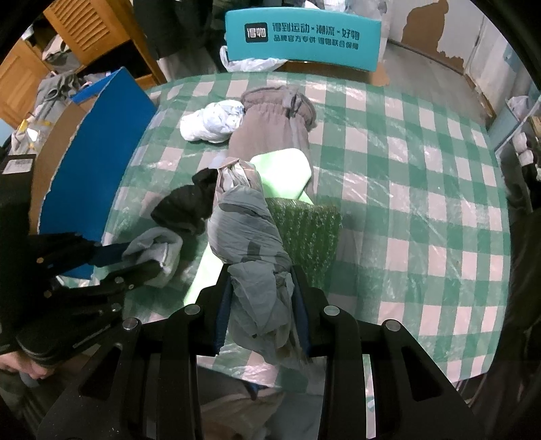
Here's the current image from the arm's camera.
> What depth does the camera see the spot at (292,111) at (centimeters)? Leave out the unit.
20.2
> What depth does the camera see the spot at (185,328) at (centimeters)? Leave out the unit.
6.4
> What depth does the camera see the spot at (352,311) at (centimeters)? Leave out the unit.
17.8
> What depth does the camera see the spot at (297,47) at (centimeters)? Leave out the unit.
33.4
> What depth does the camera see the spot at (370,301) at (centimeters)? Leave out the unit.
17.8
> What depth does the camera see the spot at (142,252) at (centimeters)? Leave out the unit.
16.3
